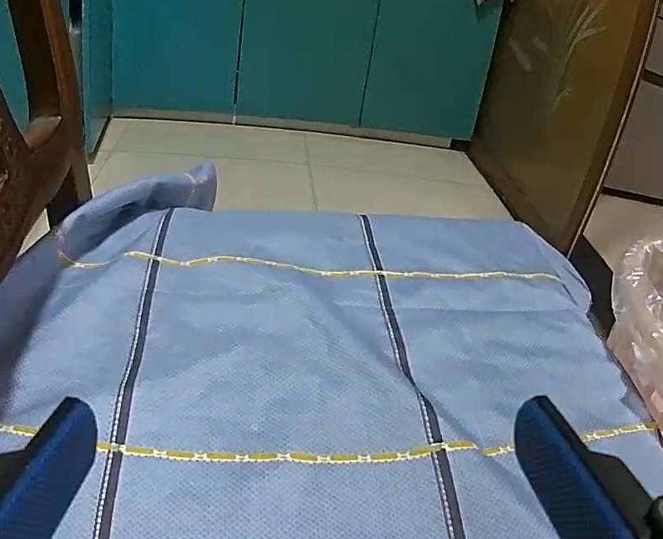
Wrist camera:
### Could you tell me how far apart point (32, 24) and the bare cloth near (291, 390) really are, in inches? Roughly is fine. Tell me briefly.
distance from point (32, 24) to the bare cloth near (291, 390) is roughly 11 inches

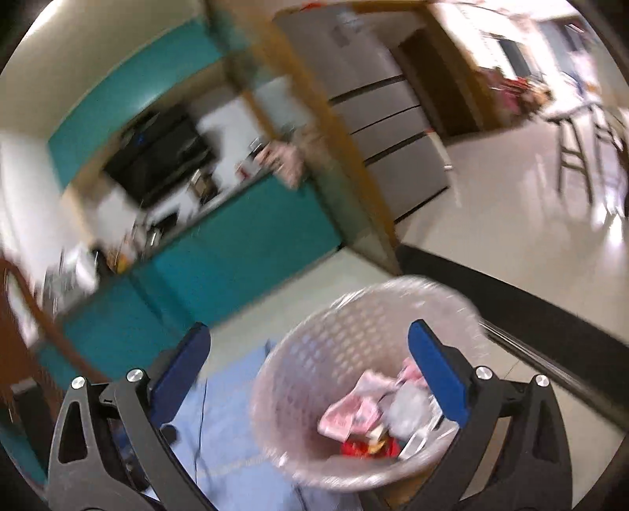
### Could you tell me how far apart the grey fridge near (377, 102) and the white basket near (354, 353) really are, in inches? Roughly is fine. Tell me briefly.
distance from the grey fridge near (377, 102) to the white basket near (354, 353) is roughly 64 inches

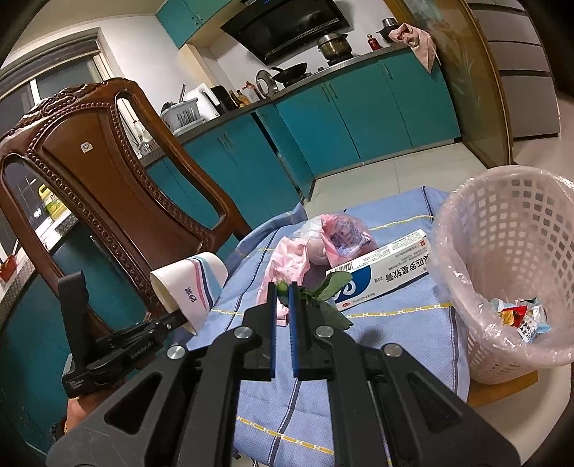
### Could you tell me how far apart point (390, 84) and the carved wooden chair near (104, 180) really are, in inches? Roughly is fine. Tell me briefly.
distance from point (390, 84) to the carved wooden chair near (104, 180) is roughly 61 inches

